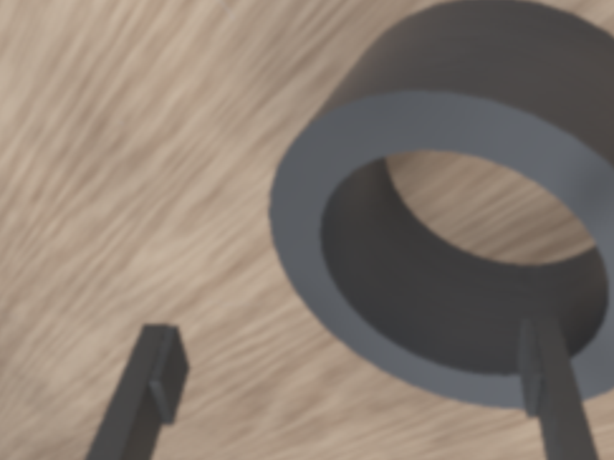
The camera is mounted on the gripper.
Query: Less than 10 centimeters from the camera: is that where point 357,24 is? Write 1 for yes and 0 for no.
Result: 0
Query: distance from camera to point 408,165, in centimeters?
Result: Around 23.4 centimeters
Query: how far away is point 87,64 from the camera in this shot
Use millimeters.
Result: Around 267 millimeters
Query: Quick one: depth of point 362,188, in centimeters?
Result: Around 22.3 centimeters
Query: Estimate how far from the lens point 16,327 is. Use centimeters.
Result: Around 42.1 centimeters
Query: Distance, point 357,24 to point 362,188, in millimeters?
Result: Around 46 millimeters
